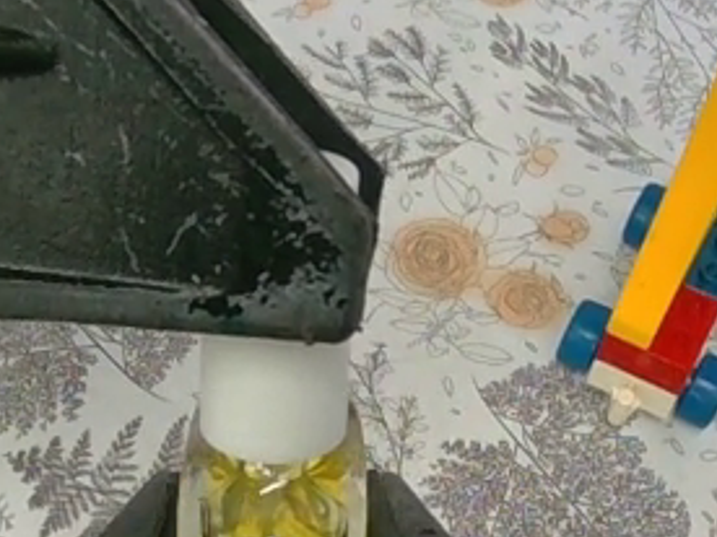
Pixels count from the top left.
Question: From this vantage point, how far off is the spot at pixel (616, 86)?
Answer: 52 cm.

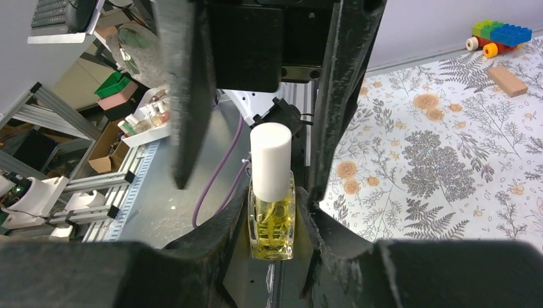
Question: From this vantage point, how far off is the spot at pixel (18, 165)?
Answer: 161 cm.

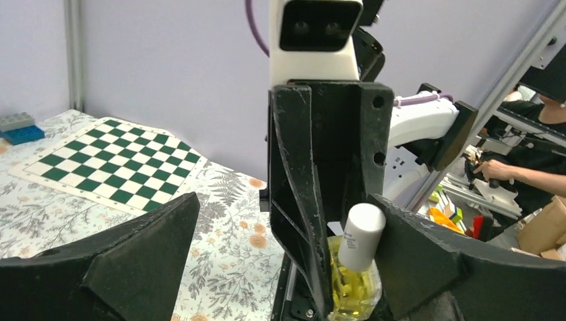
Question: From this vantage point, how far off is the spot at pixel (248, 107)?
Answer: 80 cm.

